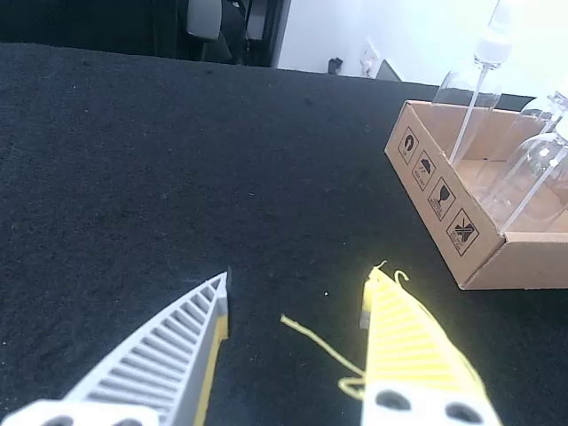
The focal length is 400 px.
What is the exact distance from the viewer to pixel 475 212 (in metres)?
0.247

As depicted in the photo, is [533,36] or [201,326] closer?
[201,326]

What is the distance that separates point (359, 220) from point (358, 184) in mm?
40

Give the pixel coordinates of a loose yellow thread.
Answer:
(319, 342)

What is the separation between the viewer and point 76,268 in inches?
8.90

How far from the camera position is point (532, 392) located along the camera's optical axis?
0.722 ft

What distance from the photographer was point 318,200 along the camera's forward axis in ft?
0.980

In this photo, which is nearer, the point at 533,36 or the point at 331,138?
the point at 331,138

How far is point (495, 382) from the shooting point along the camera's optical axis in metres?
0.221

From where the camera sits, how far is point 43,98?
1.076ft

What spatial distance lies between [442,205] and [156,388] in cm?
24.4

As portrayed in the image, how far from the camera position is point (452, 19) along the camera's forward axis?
119.9cm

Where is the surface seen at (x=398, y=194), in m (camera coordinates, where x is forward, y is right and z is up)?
(0.318, 0.097, 0.011)

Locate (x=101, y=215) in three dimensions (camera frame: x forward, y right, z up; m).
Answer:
(0.255, -0.109, -0.004)

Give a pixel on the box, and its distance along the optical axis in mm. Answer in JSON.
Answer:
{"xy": [445, 200], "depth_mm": 274}

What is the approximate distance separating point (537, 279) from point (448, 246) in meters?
0.058

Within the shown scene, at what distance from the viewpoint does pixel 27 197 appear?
0.255 meters

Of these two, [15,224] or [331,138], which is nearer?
[15,224]

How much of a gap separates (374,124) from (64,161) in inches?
10.50
